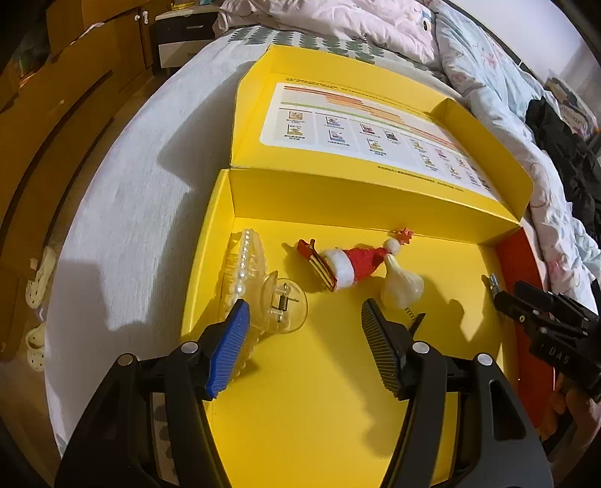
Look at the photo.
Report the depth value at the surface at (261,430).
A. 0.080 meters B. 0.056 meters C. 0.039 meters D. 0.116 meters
D
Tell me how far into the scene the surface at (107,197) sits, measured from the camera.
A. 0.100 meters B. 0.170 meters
B
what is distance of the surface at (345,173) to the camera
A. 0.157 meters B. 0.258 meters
A
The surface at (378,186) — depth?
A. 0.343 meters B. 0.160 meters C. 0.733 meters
B
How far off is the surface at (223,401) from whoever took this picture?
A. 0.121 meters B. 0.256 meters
A
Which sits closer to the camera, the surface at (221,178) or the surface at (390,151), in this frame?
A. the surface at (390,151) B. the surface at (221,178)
B
